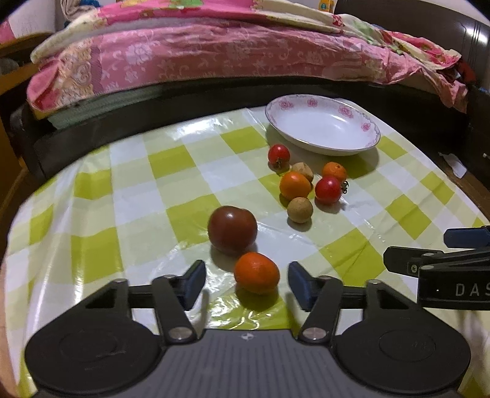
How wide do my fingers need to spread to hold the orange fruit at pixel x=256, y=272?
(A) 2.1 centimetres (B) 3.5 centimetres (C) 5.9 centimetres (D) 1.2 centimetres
B
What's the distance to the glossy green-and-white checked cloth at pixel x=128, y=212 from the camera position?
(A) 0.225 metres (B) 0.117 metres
A
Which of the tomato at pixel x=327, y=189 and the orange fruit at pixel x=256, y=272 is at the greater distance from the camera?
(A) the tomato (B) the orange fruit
A
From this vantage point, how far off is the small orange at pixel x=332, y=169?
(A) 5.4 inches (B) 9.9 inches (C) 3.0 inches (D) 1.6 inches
B
